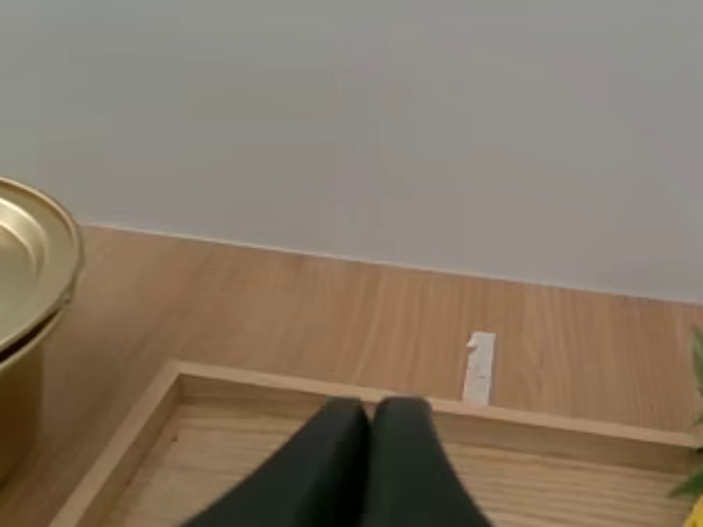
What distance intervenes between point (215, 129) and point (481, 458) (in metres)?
0.24

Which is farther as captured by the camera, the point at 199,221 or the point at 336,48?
the point at 199,221

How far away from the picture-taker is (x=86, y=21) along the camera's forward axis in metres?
0.48

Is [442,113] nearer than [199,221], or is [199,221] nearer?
[442,113]

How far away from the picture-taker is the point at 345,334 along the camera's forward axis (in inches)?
17.77

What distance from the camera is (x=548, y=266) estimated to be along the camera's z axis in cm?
49.6

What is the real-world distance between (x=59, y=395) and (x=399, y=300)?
0.570ft

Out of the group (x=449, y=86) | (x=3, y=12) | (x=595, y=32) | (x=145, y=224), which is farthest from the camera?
(x=145, y=224)

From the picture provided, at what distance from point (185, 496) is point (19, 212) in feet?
0.45

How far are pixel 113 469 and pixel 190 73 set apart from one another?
0.23 m

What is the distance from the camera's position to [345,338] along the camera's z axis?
0.45m

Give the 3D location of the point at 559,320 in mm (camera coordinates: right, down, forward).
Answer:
(113, 31, 467)

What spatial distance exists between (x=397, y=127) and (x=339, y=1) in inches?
2.90

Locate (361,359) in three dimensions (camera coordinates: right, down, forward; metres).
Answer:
(0.006, 0.046, 0.434)

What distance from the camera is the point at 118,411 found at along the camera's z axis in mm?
395

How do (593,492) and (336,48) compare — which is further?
(336,48)

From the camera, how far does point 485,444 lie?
36.3 centimetres

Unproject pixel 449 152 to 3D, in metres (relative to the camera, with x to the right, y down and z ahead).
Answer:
(0.054, -0.061, 0.474)

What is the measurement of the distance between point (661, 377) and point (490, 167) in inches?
5.63

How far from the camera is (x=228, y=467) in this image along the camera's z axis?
1.157 feet

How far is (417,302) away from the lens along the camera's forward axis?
1.573 feet

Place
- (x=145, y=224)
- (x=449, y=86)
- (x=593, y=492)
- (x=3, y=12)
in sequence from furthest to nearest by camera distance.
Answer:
(x=145, y=224), (x=3, y=12), (x=449, y=86), (x=593, y=492)

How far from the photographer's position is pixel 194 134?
0.50 meters
